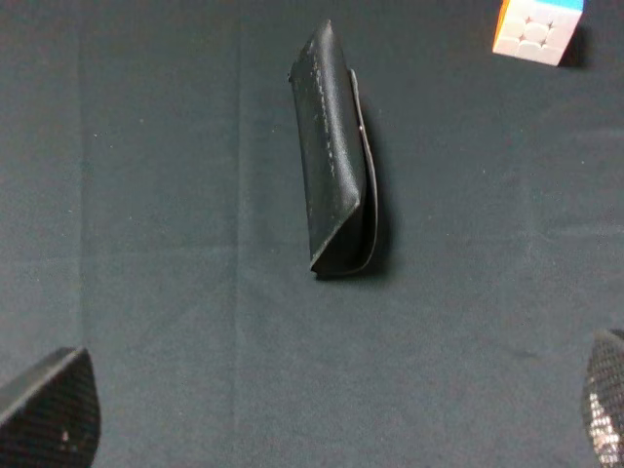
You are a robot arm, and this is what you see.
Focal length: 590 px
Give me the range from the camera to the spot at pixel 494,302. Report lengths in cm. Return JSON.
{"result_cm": 38.9}
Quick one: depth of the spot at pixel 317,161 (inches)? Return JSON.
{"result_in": 15.4}
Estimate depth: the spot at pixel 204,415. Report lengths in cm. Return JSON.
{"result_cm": 34.5}
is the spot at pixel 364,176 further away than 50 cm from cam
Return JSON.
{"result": false}
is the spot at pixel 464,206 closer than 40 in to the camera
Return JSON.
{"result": true}
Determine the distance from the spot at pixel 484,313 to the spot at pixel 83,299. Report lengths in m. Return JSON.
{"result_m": 0.257}
